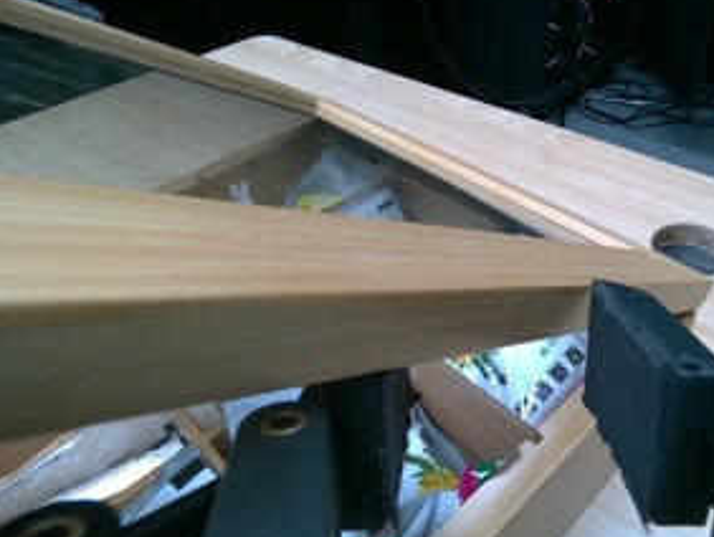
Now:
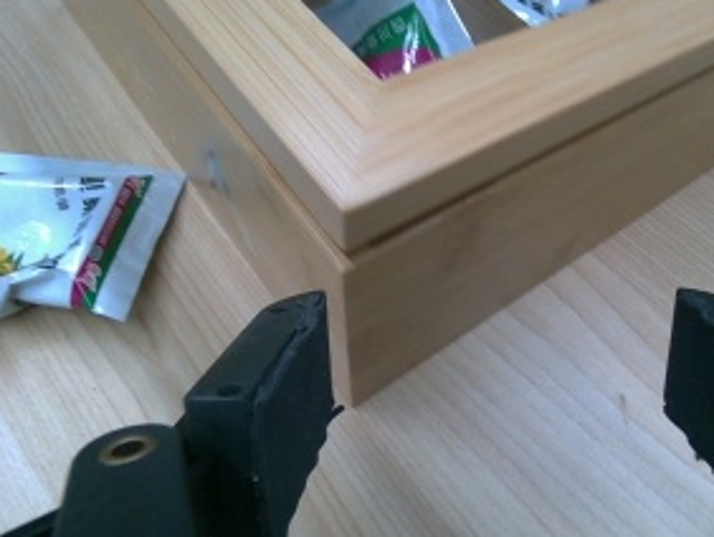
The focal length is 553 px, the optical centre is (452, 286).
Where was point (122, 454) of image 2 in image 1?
on the gripper
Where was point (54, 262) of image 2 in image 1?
out of view
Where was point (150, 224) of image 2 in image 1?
out of view
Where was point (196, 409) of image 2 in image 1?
on the gripper
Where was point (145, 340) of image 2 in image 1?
out of view
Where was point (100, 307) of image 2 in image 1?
out of view
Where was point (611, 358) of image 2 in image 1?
out of view
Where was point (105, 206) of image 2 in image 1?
out of view
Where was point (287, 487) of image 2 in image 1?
on the gripper
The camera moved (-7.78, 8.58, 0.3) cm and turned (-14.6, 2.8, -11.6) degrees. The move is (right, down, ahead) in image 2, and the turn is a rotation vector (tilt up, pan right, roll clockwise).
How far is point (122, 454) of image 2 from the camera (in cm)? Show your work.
Match in image 1: it moves with the camera, so can't triangulate
Depth by eye ≈ 6.2 cm
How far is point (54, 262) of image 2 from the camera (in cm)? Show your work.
Match in image 1: out of view, so can't triangulate
Depth by eye ≈ 15.7 cm
